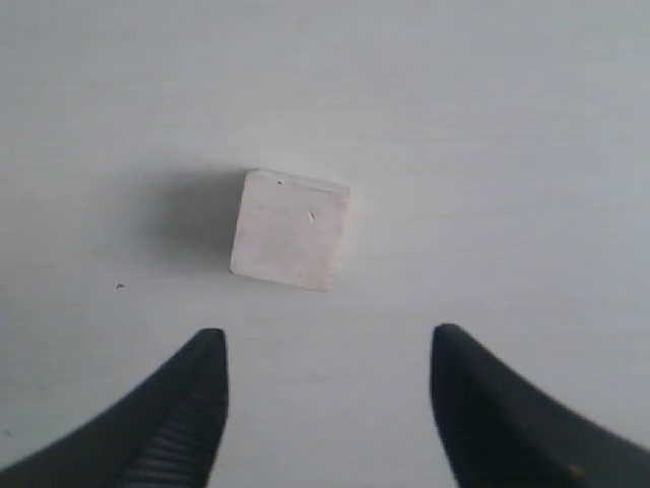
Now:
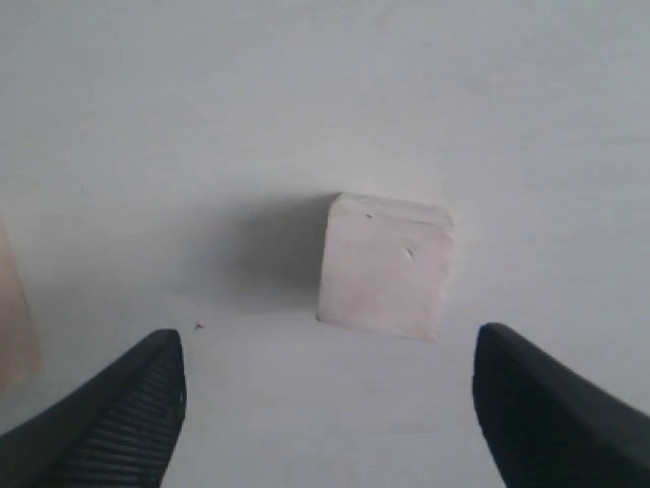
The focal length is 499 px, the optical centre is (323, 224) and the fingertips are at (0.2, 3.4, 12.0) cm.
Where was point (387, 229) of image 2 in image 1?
[293, 195]
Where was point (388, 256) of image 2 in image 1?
[294, 217]
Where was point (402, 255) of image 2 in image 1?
[306, 218]
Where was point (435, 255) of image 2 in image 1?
[333, 218]
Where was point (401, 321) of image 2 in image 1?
[302, 273]
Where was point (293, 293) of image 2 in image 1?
[206, 256]
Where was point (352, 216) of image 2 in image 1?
[266, 181]
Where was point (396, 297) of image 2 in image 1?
[299, 252]
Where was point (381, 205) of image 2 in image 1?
[290, 176]
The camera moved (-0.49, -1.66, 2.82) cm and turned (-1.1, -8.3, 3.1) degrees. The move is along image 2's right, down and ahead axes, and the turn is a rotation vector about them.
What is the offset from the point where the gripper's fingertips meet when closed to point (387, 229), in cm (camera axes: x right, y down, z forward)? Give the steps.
Match in image 1: (293, 195)
Lens distortion: small
Corrected for the turn = (293, 195) rotated by (1.1, 8.3, -3.1) degrees = (364, 185)
Parallax in y = 185 - 229 = -44 px
Pixels from centre = 185 - 224 = -39 px
Depth = (focal length * move down - pixels from centre * move ahead) / parallax = (499 * (-1.66) - (-39) * 2.82) / (-44) = (-828.34 - (-109.98)) / (-44) = -718.36 / (-44) = 16.3 cm
Right of the camera = (x - centre x) * depth / focal length = (387 - 323) * 16.3 / 499 = 2.1 cm
Down from the camera = (y - centre y) * depth / focal length = (229 - 224) * 16.3 / 499 = 0.2 cm
Offset = (right, down, depth) - fingertips = (2.1, 0.2, 16.3) - (0.2, 3.4, 12.0) = (1.9, -3.2, 4.3) cm
Would the fingertips close on that exact spot? no
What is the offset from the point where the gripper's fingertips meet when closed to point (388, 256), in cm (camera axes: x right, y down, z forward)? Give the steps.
Match in image 1: (294, 217)
Lens distortion: small
Corrected for the turn = (294, 217) rotated by (1.1, 8.3, -3.1) degrees = (366, 207)
Parallax in y = 207 - 256 = -49 px
Pixels from centre = 207 - 224 = -17 px
Depth = (focal length * move down - pixels from centre * move ahead) / parallax = (499 * (-1.66) - (-17) * 2.82) / (-49) = (-828.34 - (-47.94)) / (-49) = -780.4 / (-49) = 15.9 cm
Right of the camera = (x - centre x) * depth / focal length = (388 - 323) * 15.9 / 499 = 2.1 cm
Down from the camera = (y - centre y) * depth / focal length = (256 - 224) * 15.9 / 499 = 1.0 cm
Offset = (right, down, depth) - fingertips = (2.1, 1.0, 15.9) - (0.2, 3.4, 12.0) = (1.9, -2.4, 3.9) cm
Would the fingertips close on that exact spot? no
